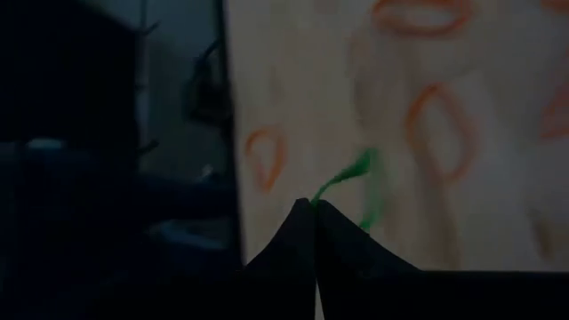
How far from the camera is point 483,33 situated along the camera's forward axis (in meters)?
0.20

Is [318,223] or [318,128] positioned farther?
[318,128]

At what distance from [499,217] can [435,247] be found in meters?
0.04

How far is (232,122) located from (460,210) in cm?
24.9

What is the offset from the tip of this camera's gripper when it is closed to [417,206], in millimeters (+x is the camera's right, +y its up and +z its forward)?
(86, -15, 102)

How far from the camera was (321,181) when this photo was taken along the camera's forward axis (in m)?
0.26

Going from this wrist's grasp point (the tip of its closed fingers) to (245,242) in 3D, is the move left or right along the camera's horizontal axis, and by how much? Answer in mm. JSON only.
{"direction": "left", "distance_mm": 53}

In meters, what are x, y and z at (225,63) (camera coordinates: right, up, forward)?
(-0.079, 0.127, 0.374)

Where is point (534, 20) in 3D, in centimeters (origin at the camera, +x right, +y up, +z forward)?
(16.1, 9.2, 18.6)

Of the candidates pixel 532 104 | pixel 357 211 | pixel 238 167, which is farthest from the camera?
pixel 238 167

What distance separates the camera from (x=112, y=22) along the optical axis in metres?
2.06

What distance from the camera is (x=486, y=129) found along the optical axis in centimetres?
19.3

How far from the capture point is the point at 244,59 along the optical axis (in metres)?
0.35

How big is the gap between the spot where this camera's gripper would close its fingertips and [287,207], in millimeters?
173

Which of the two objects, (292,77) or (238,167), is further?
(238,167)

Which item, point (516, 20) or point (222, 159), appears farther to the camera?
point (222, 159)

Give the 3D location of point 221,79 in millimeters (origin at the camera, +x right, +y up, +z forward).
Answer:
(-79, 100, 355)

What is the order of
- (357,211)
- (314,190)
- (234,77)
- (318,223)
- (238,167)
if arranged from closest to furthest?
(318,223), (357,211), (314,190), (238,167), (234,77)

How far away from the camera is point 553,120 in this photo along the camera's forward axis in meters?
0.17

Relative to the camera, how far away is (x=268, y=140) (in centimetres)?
30.8

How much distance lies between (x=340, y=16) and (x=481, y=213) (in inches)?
8.28

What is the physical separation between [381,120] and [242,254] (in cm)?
19.4

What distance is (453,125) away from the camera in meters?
0.20

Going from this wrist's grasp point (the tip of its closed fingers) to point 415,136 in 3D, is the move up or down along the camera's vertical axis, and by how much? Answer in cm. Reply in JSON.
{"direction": "up", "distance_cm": 3.8}

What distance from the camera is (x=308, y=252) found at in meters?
0.07

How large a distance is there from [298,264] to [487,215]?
17.9cm
